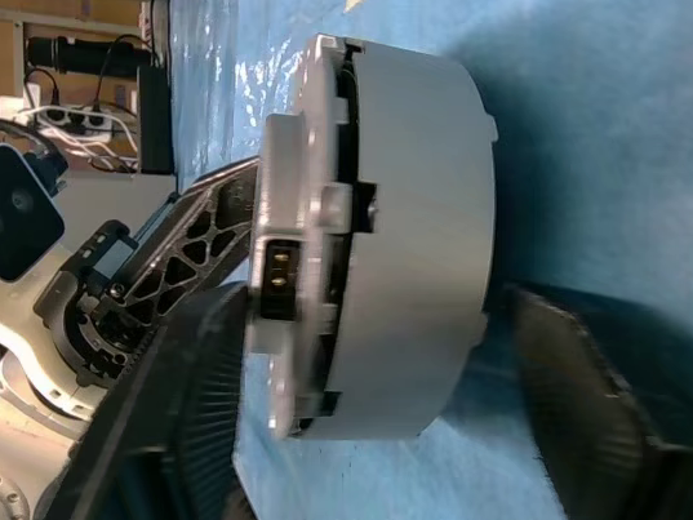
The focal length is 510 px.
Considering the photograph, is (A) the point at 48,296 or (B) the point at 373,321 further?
(A) the point at 48,296

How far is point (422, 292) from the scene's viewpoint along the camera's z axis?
87 mm

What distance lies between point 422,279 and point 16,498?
7.88 inches

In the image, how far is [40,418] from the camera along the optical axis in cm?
19.5

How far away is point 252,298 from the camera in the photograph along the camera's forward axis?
0.317 ft

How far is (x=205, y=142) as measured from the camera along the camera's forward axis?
437 millimetres

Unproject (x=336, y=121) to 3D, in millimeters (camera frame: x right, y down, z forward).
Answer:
(-2, -24, 88)

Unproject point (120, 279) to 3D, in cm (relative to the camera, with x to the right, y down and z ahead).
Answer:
(-7.2, 0.6, 15.9)

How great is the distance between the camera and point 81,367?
0.534 ft

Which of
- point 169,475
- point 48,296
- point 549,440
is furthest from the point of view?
point 48,296

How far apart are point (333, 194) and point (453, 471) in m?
0.077

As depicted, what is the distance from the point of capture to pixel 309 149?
0.093m

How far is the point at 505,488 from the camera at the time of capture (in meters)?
0.106

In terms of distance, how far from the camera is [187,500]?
62 millimetres

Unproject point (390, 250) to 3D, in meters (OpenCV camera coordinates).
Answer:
(0.007, -0.001, 0.085)

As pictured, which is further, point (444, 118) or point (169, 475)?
point (444, 118)

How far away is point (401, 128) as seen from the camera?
8.9cm

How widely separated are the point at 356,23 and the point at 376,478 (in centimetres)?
14.8

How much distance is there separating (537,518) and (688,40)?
8.4cm

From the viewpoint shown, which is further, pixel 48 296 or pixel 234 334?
pixel 48 296

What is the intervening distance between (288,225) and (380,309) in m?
0.024

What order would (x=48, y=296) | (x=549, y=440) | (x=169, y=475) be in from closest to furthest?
1. (x=169, y=475)
2. (x=549, y=440)
3. (x=48, y=296)
